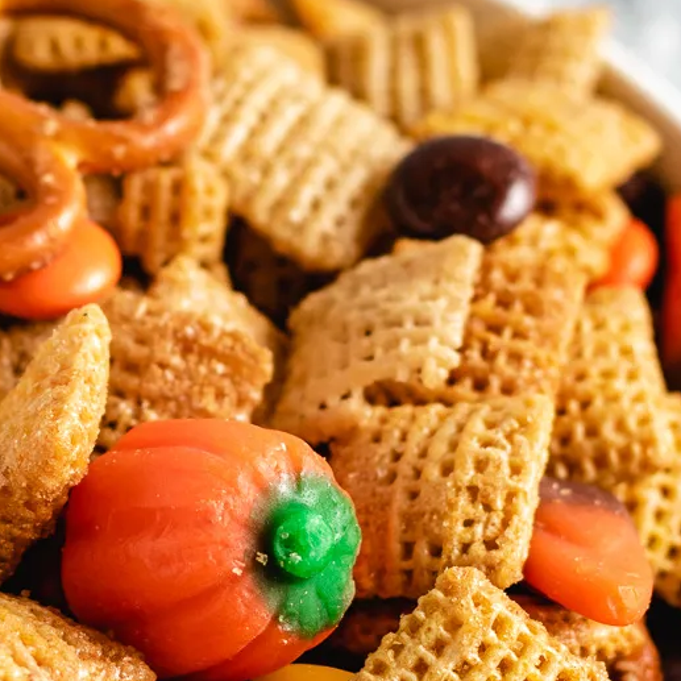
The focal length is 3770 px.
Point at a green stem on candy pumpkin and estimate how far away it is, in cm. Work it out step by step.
Pixel: (308, 555)
Endpoints: (306, 635), (311, 474)
Apparent span = √((311 - 306)² + (635 - 474)²) = 161 px
True span ≈ 1.3 cm
Distance = focal length · true span / apparent span = 3770 · 1.3 / 161 = 30.4 cm
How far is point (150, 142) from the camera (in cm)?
33.2
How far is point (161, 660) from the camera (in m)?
0.301
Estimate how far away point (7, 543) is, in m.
0.304
